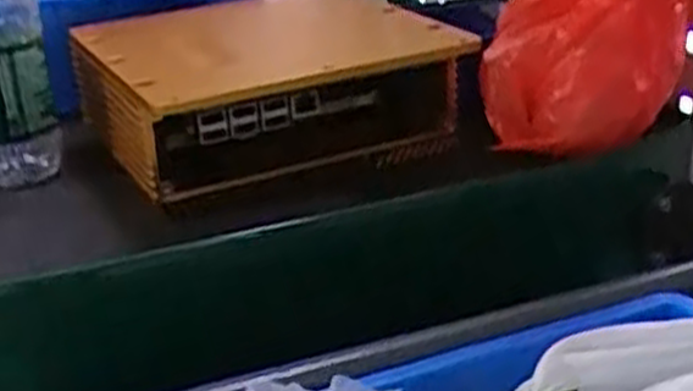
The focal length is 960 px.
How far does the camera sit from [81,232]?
0.476 m

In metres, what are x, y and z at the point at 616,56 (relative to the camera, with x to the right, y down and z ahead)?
(0.140, -0.072, 0.509)

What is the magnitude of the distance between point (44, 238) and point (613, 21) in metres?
0.308

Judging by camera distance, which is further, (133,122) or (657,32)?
(657,32)

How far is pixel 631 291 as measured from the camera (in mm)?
473

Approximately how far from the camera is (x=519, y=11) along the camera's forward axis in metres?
0.536

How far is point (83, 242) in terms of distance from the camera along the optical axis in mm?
467

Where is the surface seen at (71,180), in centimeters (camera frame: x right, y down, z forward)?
(-16.0, -0.9, 55.6)

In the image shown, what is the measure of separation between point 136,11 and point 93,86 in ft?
0.407

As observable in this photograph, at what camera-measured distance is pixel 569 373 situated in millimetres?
365

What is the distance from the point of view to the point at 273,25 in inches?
24.95

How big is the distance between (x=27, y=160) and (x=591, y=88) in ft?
1.035

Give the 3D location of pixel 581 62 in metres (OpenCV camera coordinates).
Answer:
(0.120, -0.067, 0.500)

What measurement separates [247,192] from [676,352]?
23.0 centimetres

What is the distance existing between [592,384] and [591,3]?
0.229 meters

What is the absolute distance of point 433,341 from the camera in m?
0.437

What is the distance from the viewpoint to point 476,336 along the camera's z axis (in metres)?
0.442

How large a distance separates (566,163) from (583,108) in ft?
0.108

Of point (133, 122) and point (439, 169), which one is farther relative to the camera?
point (439, 169)

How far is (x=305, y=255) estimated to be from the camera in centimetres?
49.2

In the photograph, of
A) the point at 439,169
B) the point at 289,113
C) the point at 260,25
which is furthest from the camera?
the point at 260,25

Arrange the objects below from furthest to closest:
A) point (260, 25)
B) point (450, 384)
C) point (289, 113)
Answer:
point (260, 25), point (289, 113), point (450, 384)

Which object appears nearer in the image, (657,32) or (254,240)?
(254,240)
